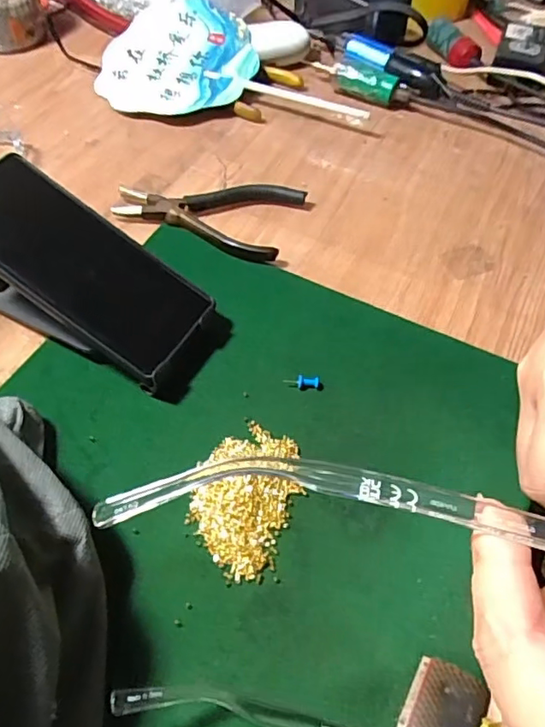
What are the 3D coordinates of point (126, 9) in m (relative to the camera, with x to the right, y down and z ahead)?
(-0.162, -0.388, 0.620)

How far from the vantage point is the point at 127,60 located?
1.833ft

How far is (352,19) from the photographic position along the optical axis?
1.890ft

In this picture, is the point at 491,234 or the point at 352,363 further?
the point at 491,234

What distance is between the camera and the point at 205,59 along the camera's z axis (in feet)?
1.788

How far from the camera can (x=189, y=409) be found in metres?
0.333

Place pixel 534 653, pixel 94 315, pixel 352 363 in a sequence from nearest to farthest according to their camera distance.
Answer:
pixel 534 653 < pixel 94 315 < pixel 352 363

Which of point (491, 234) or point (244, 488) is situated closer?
point (244, 488)

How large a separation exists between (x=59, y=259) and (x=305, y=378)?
0.169 metres

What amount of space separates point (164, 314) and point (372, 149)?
273mm

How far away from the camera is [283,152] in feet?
1.632

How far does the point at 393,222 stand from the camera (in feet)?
1.471

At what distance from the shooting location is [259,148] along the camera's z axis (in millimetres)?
501

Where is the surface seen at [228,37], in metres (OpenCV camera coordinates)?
(-0.044, -0.314, 0.549)

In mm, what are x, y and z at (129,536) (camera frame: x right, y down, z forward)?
(-77, 93, 284)

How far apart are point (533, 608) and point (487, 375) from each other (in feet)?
0.829

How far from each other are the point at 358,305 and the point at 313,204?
0.362 feet

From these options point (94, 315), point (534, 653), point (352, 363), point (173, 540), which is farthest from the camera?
point (352, 363)

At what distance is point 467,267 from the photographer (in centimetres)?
42.3

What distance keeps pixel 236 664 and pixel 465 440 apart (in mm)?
182

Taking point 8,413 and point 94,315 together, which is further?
point 94,315

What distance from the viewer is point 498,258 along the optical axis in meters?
0.433

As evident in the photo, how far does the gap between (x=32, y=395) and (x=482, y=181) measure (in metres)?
0.401
